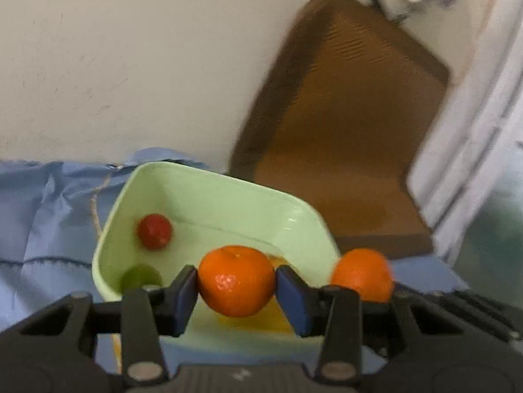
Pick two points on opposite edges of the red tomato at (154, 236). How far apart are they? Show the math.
Physical size: about 2.9 cm
Endpoints: (154, 214), (154, 249)
Size in the image = 249 - 214 = 35 px
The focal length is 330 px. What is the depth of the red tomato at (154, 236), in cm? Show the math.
Depth = focal length * physical size / size in the image = 330 * 2.9 / 35 = 27.3 cm
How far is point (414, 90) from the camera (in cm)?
41.1
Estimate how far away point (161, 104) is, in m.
0.307
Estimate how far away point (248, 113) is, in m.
0.349
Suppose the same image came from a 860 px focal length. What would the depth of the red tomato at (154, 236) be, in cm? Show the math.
Depth = focal length * physical size / size in the image = 860 * 2.9 / 35 = 71.3 cm
